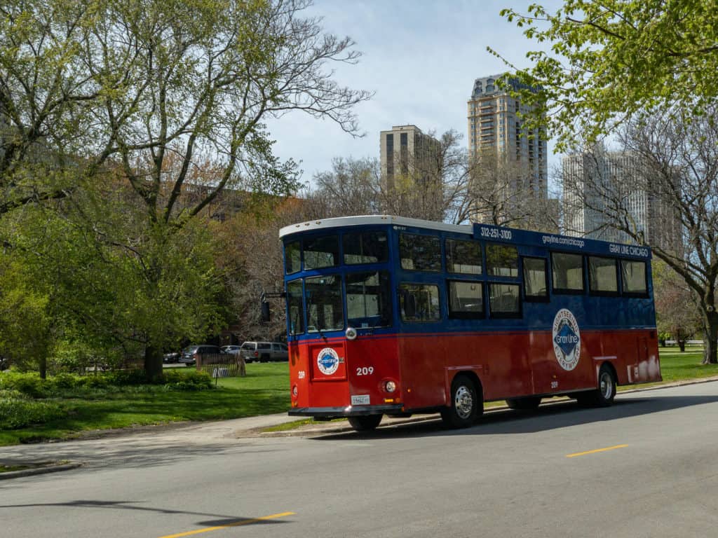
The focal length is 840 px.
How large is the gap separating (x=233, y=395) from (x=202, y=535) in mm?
22490

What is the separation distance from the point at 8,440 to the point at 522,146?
48.1m

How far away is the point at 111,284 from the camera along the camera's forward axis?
980 inches

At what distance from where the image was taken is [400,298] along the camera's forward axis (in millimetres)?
15711

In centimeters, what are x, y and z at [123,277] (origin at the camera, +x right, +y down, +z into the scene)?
(-693, 26, 2456)

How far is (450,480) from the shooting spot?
10.1 meters

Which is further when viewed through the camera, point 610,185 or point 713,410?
point 610,185

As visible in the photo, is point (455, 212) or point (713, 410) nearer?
point (713, 410)

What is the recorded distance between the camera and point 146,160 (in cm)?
3431

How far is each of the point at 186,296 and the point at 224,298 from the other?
4013cm

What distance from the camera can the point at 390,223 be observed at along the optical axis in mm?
15734

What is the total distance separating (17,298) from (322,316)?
12.2m

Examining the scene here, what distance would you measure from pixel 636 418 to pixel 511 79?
7.85 m

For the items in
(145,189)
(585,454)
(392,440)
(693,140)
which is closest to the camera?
(585,454)

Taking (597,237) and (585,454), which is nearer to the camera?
(585,454)

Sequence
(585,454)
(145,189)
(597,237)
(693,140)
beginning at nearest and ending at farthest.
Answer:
(585,454) → (145,189) → (693,140) → (597,237)

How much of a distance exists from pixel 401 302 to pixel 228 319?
201ft

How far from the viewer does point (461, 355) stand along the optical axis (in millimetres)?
16844

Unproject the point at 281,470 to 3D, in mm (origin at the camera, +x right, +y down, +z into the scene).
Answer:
(-1097, 2855, 11852)

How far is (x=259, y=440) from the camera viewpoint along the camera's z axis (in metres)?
17.6

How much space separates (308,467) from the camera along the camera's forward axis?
39.4 feet

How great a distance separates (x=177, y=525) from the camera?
797cm

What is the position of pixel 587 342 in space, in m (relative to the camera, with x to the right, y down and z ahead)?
(5.68, 1.82, 20.77)
